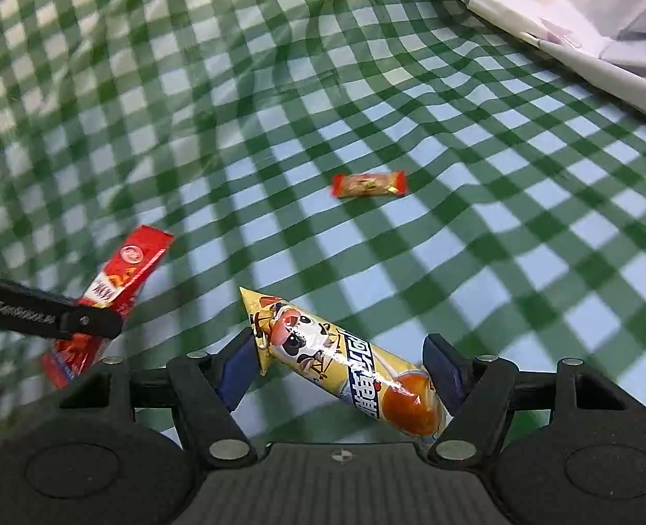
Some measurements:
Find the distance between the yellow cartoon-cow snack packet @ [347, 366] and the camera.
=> Estimated at 12.9 cm.
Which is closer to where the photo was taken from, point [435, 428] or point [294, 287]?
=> Point [435, 428] is closest.
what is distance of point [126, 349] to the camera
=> 29.9 cm or so.
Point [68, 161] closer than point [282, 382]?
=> No
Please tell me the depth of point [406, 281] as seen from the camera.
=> Roughly 26.4 cm.
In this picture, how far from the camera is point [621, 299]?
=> 19.4 cm or so.
